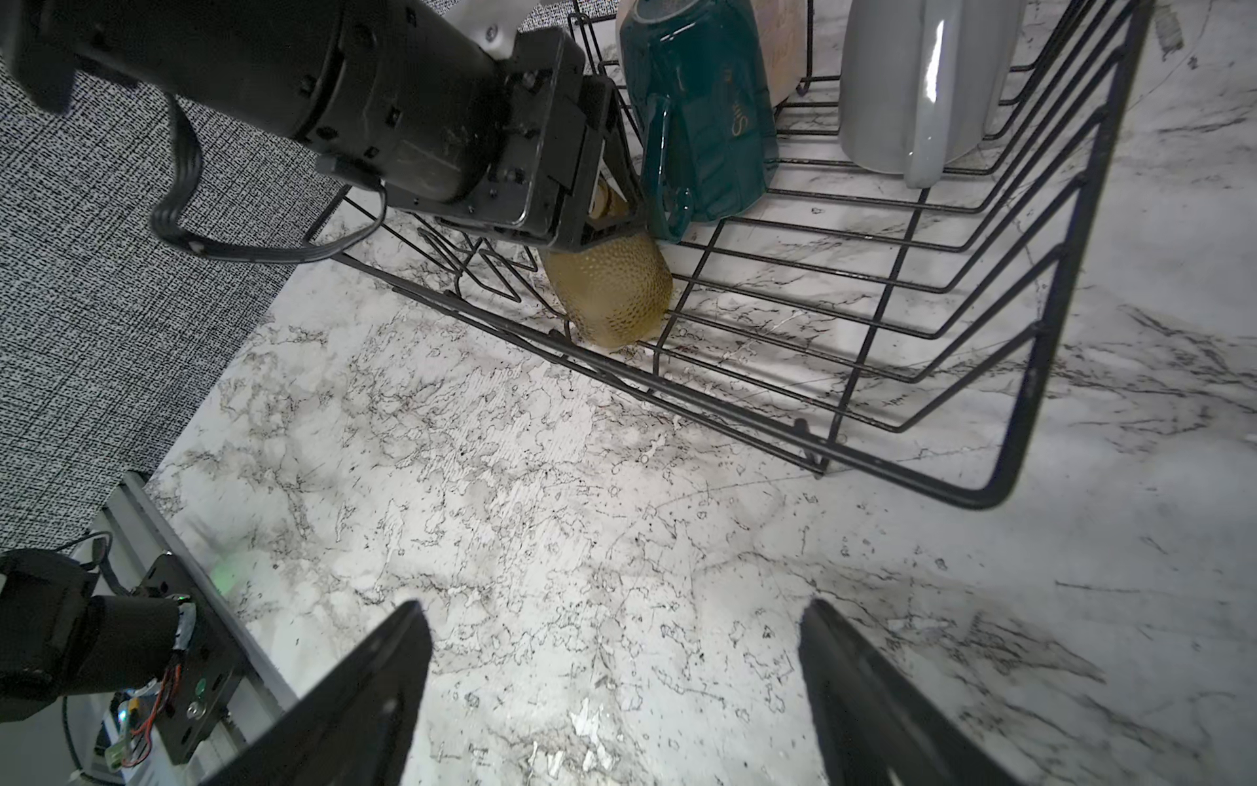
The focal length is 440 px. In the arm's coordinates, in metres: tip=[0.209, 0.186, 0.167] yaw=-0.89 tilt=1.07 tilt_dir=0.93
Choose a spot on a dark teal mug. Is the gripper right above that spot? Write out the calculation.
Dark teal mug: at (691, 58)
Where the gripper would land: (733, 648)
Error right in the image: about 0.038 m (measured parallel to the ground, though from here the point appears left of the landing spot)
Error up in the image: about 0.244 m
Image right, in the arm's axes = (cos(yaw), sin(yaw)) = (cos(-0.89), sin(-0.89)) = (0.629, -0.777)
Image up, in the arm's axes = (-sin(yaw), cos(yaw)) = (0.777, 0.629)
Move = error right * image right + error up * image up = 0.038 * (0.629, -0.777) + 0.244 * (0.777, 0.629) = (0.213, 0.124) m
Goal = tip + move = (0.209, 0.186) + (0.213, 0.124) = (0.422, 0.310) m
Length of the move = sqrt(0.213^2 + 0.124^2) = 0.246 m
Lined up (within 0.02 m)? 0.246 >= 0.02, so no
